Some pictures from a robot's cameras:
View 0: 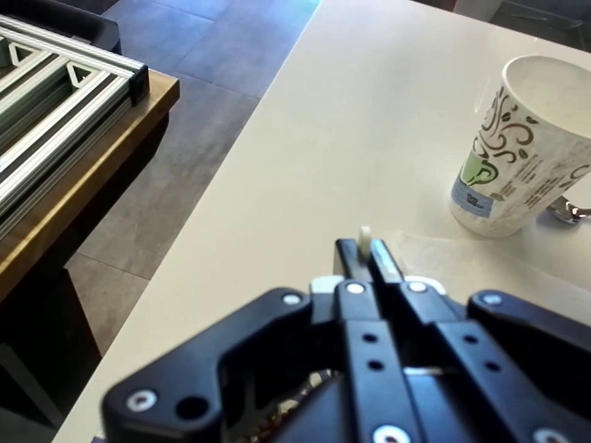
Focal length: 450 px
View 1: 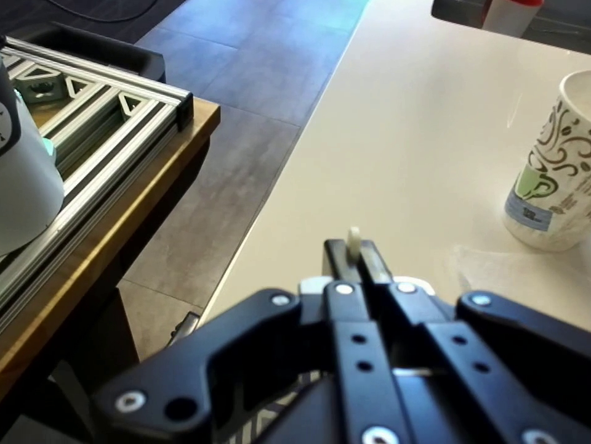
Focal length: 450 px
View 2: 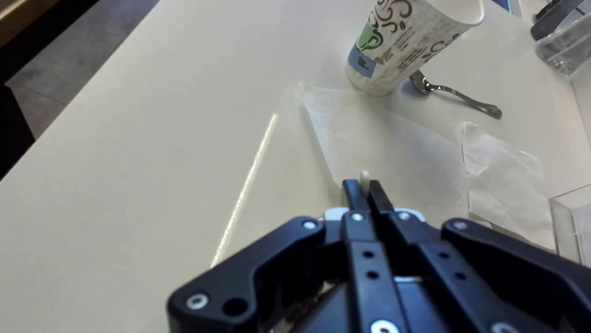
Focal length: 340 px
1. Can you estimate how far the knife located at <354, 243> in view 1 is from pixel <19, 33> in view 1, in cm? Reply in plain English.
About 64.9 cm.
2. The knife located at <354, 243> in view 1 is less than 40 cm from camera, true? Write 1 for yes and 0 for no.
1
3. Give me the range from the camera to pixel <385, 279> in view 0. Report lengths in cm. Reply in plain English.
13.9 cm or so.
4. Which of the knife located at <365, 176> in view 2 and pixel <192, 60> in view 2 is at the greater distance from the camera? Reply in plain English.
Farther: pixel <192, 60> in view 2
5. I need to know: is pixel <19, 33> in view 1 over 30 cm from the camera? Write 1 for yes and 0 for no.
1
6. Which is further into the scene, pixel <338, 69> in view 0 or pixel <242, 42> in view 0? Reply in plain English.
That's pixel <242, 42> in view 0.
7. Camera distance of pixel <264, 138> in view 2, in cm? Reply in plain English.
Approximately 28.1 cm.
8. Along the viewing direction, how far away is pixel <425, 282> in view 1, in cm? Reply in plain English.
It's about 32.8 cm away.
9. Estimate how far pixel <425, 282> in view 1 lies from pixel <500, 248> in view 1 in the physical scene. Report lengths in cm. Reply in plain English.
approx 7.5 cm
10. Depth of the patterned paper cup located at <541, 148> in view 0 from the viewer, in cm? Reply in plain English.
28.0 cm, roughly.
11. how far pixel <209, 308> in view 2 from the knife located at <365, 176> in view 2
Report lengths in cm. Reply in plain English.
10.9 cm or so.
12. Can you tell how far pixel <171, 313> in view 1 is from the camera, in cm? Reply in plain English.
Around 121.9 cm.
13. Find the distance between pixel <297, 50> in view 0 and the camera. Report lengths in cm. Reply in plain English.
It's roughly 48.4 cm from the lens.
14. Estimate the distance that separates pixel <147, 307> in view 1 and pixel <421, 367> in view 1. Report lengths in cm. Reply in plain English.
About 121.0 cm, straight-line.
